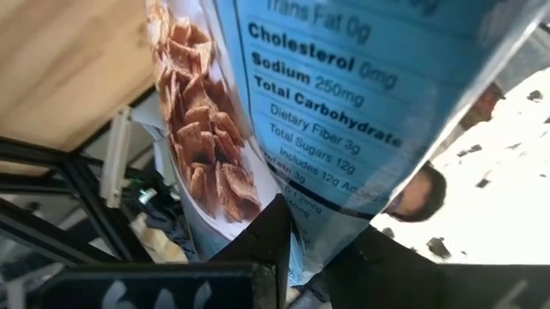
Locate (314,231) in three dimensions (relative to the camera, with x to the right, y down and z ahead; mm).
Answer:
(10, 21, 79)

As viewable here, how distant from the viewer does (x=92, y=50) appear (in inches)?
12.26

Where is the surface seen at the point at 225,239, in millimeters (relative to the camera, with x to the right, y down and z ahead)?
(-25, 40, 136)

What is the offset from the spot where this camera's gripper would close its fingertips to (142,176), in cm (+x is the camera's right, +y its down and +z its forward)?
(-31.0, 2.3, 50.5)

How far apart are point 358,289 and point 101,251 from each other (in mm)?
338

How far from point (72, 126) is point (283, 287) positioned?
1.380ft

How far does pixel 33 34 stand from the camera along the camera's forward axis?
10.20 inches

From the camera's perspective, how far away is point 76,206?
0.385 meters

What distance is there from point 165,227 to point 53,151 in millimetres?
305

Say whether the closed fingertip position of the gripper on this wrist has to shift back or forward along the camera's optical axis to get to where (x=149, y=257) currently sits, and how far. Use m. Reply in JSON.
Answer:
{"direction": "forward", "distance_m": 0.278}

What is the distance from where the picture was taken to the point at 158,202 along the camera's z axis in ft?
2.040

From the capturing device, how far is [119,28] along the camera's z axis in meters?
0.313

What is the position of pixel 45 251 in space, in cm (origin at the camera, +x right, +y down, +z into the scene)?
(-22.5, 9.1, 26.8)

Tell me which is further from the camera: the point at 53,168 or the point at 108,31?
the point at 53,168

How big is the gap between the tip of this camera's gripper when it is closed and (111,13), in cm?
31.5

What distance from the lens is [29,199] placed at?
38.6cm

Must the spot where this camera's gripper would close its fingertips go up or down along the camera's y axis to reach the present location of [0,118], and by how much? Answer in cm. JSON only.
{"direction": "up", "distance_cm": 6.1}

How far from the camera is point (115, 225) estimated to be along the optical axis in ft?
1.240

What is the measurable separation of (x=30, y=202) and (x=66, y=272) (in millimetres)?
481

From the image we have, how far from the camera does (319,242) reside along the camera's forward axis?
8.1 centimetres

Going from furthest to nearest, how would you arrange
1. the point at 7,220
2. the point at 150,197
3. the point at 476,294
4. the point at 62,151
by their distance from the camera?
the point at 150,197 > the point at 62,151 > the point at 7,220 > the point at 476,294

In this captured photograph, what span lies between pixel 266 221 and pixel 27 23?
1.027 feet

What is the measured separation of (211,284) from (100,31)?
0.359m

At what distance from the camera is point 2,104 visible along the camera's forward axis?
0.949 feet

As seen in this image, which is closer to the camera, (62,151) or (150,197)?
(62,151)

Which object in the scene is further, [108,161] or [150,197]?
[150,197]

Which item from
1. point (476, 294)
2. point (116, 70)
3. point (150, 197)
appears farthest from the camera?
point (150, 197)
